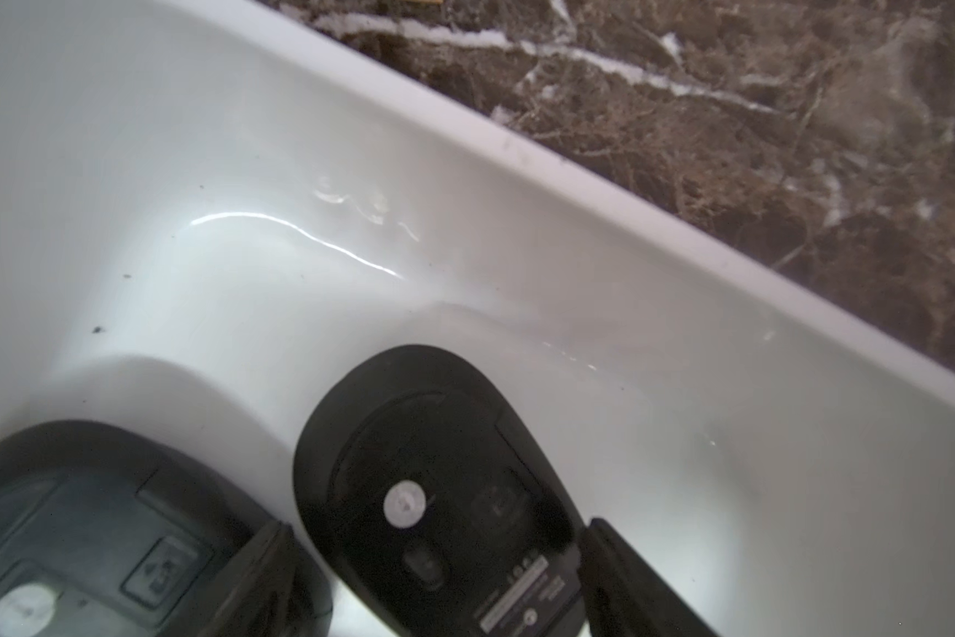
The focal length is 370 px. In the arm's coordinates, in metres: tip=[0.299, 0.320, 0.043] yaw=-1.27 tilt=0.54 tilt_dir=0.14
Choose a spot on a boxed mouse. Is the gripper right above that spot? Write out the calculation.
Boxed mouse: pixel (444, 504)
Spot straight below the gripper: (433, 543)
Offset right in the image ≈ 0.002 m
Offset up in the image ≈ 0.010 m
Image right, in the arm's axes = (cos(yaw), sin(yaw)) = (cos(-1.27), sin(-1.27)) = (0.296, -0.955)
Image up, in the arm's axes = (-sin(yaw), cos(yaw)) = (0.955, 0.296)
Move = offset right × image right + offset up × image up = 0.002 × (0.296, -0.955) + 0.010 × (0.955, 0.296) = (0.010, 0.001) m
Goal = tip + move = (0.299, 0.320) + (0.010, 0.001) = (0.309, 0.321) m
Length of the move = √(0.010² + 0.001²) = 0.010 m
Lined up (within 0.02 m)? 0.010 < 0.02, so yes
